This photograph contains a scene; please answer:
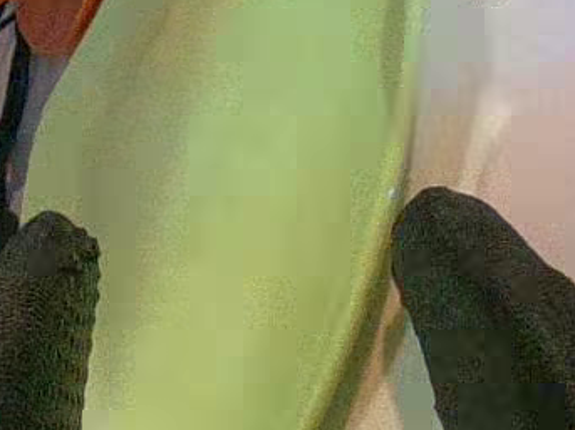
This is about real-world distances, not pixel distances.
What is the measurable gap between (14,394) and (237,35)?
0.153 metres

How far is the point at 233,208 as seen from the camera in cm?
18.1

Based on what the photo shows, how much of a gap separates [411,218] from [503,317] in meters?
0.027

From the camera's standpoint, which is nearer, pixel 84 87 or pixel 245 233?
pixel 245 233

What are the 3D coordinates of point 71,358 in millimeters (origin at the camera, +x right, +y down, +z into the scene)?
(-27, 18, 83)

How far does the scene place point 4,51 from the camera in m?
0.477

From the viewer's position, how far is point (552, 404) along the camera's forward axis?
0.068 meters

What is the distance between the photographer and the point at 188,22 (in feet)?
0.737

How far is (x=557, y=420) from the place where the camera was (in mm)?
68

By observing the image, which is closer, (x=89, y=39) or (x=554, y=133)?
(x=554, y=133)

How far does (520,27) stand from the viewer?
12.3 centimetres

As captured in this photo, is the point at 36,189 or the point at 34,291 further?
the point at 36,189

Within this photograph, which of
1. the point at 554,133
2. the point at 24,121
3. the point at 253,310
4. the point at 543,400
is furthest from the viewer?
the point at 24,121

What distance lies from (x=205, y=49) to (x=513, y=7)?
111mm

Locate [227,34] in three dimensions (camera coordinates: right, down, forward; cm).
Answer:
(-1.8, -5.5, 20.3)

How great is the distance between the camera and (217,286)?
0.181m

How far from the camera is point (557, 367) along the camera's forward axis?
0.225 ft

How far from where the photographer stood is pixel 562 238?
0.360 feet

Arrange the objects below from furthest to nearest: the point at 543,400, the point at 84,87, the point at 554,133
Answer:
the point at 84,87 > the point at 554,133 > the point at 543,400

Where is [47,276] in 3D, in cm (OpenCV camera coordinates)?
(-3.0, 0.8, 8.1)

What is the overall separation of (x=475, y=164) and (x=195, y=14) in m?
0.131

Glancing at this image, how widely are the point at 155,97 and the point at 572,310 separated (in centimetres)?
18.4

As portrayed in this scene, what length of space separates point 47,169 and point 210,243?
13.5 centimetres
